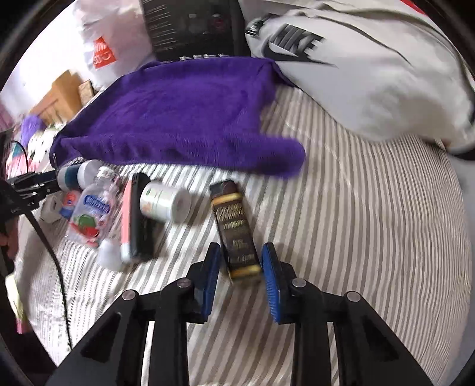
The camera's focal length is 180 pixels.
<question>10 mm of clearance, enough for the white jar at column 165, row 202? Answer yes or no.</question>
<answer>No</answer>
